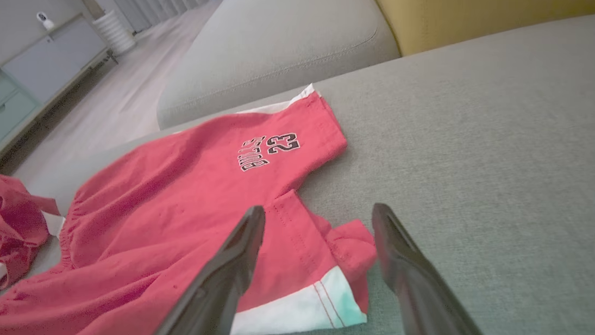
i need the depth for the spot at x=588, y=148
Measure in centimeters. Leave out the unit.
17.0

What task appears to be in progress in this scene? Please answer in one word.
Folding

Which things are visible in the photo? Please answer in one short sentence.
The photo shows red clothing with white trim, a grey upholstered surface with a cushion, part of a yellow cushion or backrest, a pale cabinet, a wood-look floor and two dark gripper fingers.

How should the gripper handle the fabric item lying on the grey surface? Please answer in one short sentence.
It should pinch the fabric gently at an edge and lift it slowly to avoid stretching or bunching it.

